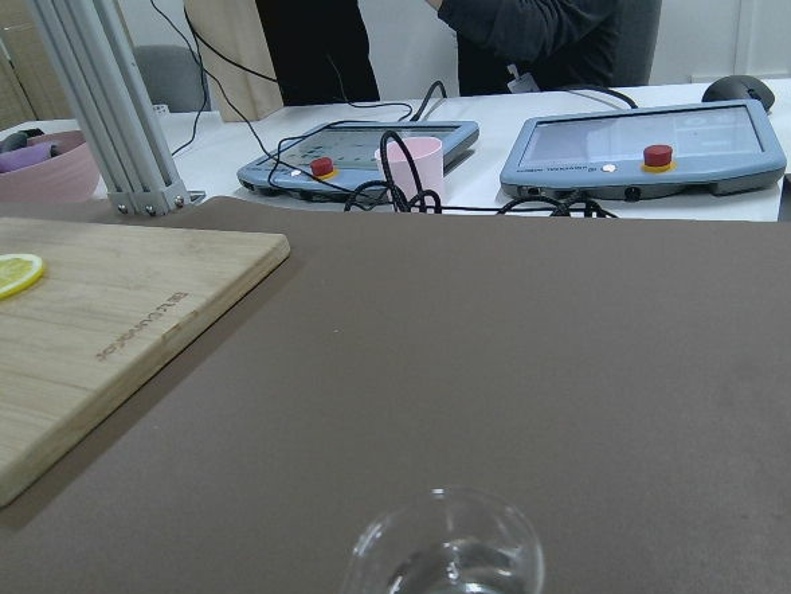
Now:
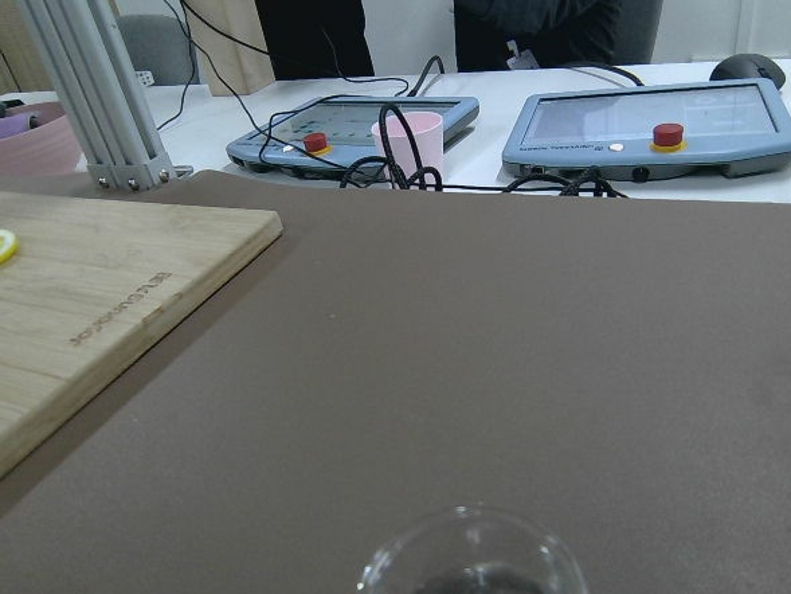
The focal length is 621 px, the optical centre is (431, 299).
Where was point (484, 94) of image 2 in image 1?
[484, 118]
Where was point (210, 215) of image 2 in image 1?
[222, 239]
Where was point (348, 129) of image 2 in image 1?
[353, 154]
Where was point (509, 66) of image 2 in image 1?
[510, 89]
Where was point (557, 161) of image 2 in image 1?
[553, 183]
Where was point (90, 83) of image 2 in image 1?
[111, 117]
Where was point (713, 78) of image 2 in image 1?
[705, 100]
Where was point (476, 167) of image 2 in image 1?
[475, 189]
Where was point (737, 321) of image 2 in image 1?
[707, 331]
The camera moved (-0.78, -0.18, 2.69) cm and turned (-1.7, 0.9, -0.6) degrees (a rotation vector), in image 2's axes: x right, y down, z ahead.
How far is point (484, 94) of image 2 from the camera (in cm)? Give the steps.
In image 1: (484, 118)
Lens distortion: small
With the camera's turn undone = (484, 118) rotated by (1.7, -0.9, 0.6) degrees = (477, 99)
Disparity in x = 477 - 484 = -7 px, too small to triangulate
Depth by eye ≈ 96.3 cm
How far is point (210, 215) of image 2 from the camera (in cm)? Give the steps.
In image 1: (222, 239)
Lens distortion: small
With the camera's turn undone = (222, 239) rotated by (1.7, -0.9, 0.6) degrees = (211, 218)
Disparity in y = 218 - 215 = 3 px, too small to triangulate
Depth by eye ≈ 42.9 cm
